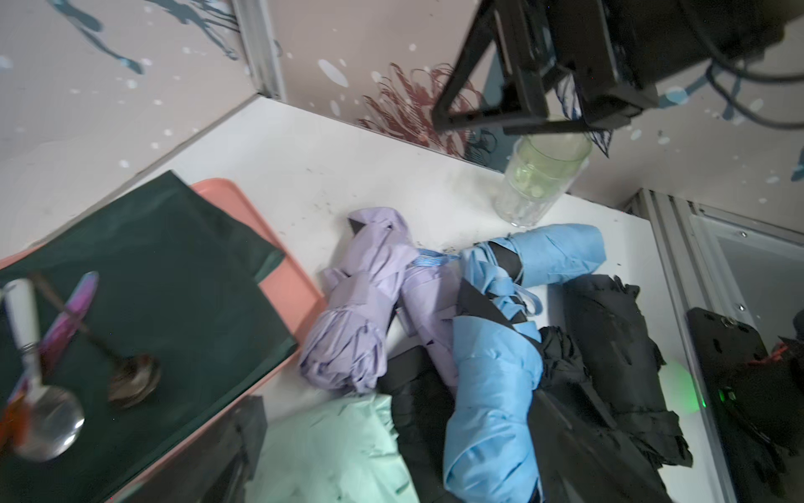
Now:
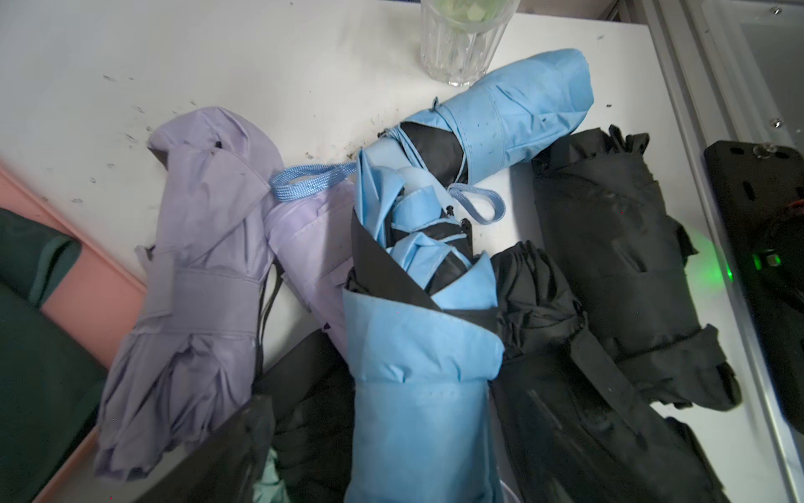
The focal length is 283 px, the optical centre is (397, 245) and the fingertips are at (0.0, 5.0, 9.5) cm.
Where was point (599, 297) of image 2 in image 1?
[600, 374]
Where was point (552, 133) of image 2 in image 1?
[578, 270]
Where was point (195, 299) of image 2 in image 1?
[372, 302]
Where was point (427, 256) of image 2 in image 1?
[510, 307]
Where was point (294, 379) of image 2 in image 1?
[406, 367]
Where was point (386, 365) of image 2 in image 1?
[488, 349]
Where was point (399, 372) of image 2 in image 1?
[494, 353]
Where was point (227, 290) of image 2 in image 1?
[383, 304]
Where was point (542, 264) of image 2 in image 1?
[566, 339]
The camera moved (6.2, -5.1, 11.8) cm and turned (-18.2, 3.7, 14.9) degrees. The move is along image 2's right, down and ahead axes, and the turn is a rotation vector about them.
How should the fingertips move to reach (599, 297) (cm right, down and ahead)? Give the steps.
Match in image 1: (600, 374)
Lens distortion: small, but non-square pixels can throw off triangulation
Estimated depth ≈ 16.0 cm
Right of the camera ≈ 11.5 cm
Down from the camera ≈ 2.7 cm
Offset = (right, down, depth) − fingertips = (11.5, 2.7, 16.0) − (0.0, 5.0, 9.5) = (11.5, -2.3, 6.5) cm
Between the fingers? no
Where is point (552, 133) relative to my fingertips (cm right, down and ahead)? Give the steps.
Match in image 1: (578, 270)
Lens distortion: small
With the camera's turn undone = (578, 270) rotated by (18.2, -3.7, -14.9) degrees = (550, 134)
Parallax in x = 550 − 552 = -2 px, too small to triangulate
Estimated depth ≈ 19.6 cm
Right of the camera ≈ 10.8 cm
Down from the camera ≈ -7.3 cm
Offset = (right, down, depth) − fingertips = (10.8, -7.3, 19.6) − (0.0, 5.0, 9.5) = (10.8, -12.3, 10.1) cm
Between the fingers? no
